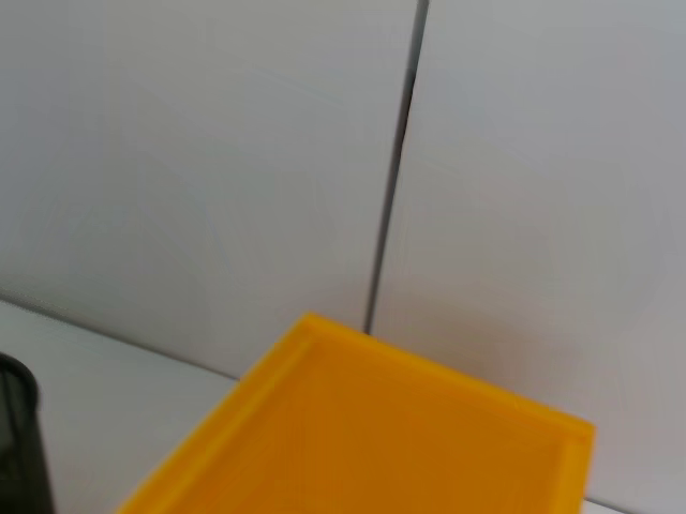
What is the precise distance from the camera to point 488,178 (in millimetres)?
312

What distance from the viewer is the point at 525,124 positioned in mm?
293

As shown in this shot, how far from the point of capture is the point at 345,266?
369mm

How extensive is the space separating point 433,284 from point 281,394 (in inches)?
4.32

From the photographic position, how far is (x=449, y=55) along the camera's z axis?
29.0cm

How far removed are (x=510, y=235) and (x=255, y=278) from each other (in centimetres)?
15.8

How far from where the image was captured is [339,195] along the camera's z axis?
348 millimetres

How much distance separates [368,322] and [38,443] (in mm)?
186

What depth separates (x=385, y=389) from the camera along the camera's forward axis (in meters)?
0.320

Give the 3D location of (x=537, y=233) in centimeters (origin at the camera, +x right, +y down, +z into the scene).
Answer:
(9.1, -1.2, 31.7)

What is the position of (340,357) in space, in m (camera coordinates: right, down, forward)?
(-0.005, 0.048, 0.317)

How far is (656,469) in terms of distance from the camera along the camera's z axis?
36.4 cm

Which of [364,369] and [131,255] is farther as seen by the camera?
[131,255]

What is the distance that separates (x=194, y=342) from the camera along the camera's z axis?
0.443 m

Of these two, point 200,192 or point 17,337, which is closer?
point 200,192

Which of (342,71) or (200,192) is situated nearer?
(342,71)

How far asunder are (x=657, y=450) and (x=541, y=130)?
0.193 m

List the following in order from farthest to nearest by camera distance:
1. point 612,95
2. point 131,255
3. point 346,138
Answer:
point 131,255, point 346,138, point 612,95

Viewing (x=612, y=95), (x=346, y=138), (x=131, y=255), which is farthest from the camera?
(x=131, y=255)

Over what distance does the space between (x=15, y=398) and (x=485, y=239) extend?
9.11 inches

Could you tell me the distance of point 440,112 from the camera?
1.001ft

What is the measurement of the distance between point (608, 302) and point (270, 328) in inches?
7.91

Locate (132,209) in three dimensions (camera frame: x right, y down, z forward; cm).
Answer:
(-13.5, -3.1, 40.4)
